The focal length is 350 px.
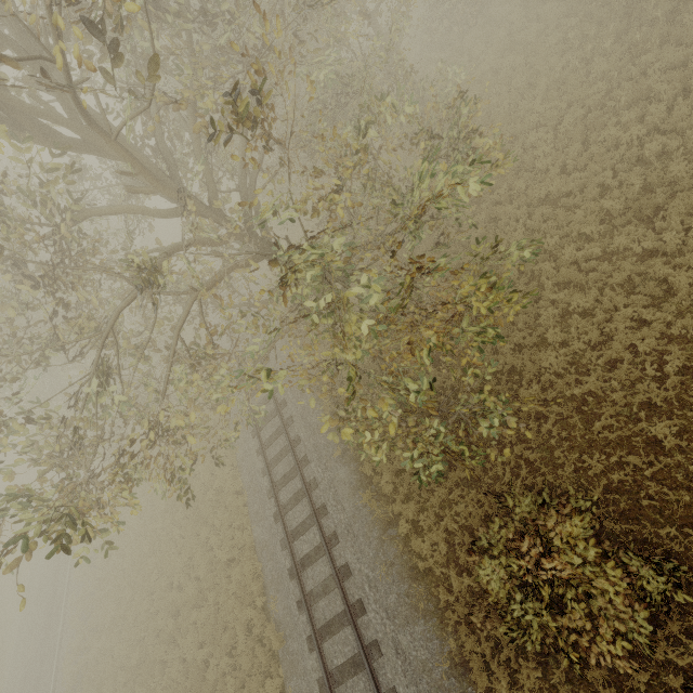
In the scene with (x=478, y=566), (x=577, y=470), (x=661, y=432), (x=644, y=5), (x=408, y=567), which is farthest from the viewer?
(x=644, y=5)

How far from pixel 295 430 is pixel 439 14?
882 inches

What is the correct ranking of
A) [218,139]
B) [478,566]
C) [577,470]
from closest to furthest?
[218,139] → [478,566] → [577,470]

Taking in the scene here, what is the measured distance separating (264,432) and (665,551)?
13.7 metres

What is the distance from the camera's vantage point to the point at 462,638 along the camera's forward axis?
8930 mm

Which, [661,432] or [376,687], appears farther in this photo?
[376,687]

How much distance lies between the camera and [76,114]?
23.2ft

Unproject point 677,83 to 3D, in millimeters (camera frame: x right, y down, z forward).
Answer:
(10248, -8135, 10734)

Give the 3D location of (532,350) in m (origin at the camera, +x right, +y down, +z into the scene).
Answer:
(5.58, 0.11, 10.41)

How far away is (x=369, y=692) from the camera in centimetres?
942

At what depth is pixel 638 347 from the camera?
30.2 ft

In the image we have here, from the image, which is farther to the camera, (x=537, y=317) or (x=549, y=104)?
(x=549, y=104)

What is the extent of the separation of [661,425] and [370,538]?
845cm

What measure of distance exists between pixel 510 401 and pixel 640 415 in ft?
9.90

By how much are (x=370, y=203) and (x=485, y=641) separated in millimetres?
11192

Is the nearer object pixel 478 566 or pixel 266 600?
pixel 478 566

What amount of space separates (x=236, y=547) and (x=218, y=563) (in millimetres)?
1529

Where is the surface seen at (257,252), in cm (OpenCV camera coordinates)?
(-203, -212, 786)

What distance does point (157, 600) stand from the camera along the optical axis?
16.8 meters

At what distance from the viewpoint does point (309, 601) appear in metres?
11.5

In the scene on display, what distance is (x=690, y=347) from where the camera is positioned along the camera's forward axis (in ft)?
28.1

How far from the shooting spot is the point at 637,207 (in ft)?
33.0

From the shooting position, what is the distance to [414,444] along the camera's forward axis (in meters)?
8.59
